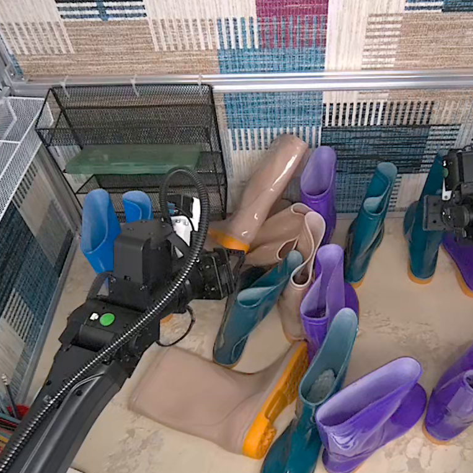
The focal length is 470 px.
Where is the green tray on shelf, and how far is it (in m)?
(88, 159), 1.005 m
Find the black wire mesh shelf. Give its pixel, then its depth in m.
(163, 142), 1.097 m
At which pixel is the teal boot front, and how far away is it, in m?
(291, 462), 0.792 m
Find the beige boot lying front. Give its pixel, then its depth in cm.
(228, 410), 86.1 cm
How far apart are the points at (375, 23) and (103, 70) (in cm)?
54.4
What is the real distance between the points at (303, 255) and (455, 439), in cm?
43.7
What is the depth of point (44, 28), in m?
0.88
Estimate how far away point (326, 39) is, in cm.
91.1
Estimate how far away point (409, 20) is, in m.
0.89
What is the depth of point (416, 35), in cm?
90.9
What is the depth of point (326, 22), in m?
0.88
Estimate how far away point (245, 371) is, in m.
0.95
